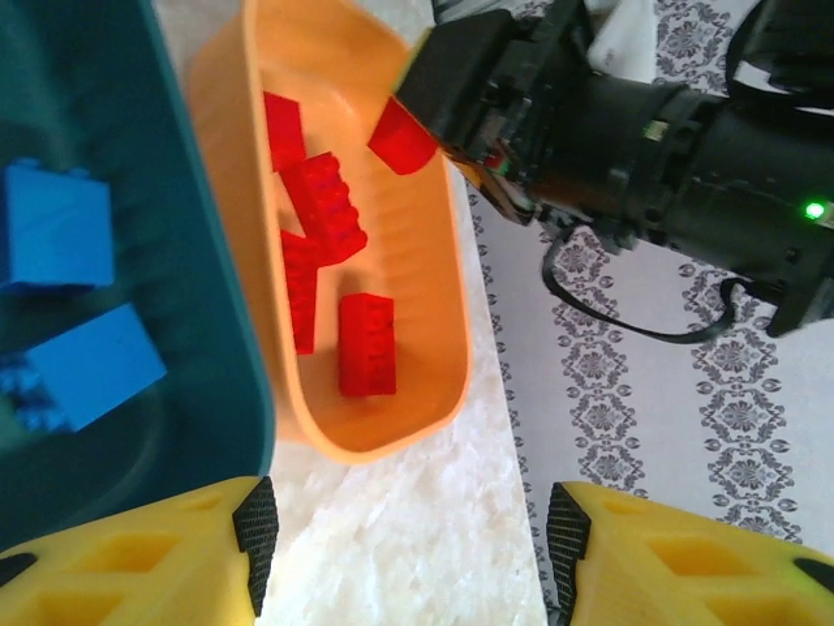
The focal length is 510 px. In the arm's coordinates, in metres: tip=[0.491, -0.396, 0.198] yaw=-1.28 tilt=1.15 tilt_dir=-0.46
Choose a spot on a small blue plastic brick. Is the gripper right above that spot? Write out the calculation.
Small blue plastic brick: at (56, 228)
Where the gripper would land: (19, 479)
Error right in the image ≈ -0.017 m, ignoring height (the point only appears right of the landing spot because of the viewpoint)
Error up in the image ≈ 0.084 m
Image right, in the arm's axes = (cos(yaw), sin(yaw)) = (cos(-1.28), sin(-1.28)) = (0.287, -0.958)
Image up, in the arm's axes = (-sin(yaw), cos(yaw)) = (0.958, 0.287)
Move = error right · image right + error up · image up = -0.017 · (0.287, -0.958) + 0.084 · (0.958, 0.287) = (0.076, 0.040) m
New position = tip + move = (0.491, -0.396) + (0.076, 0.040) = (0.567, -0.356) m
Length of the move = √(0.076² + 0.040²) = 0.086 m
Lined up (within 0.02 m)? 0.086 ≥ 0.02, so no
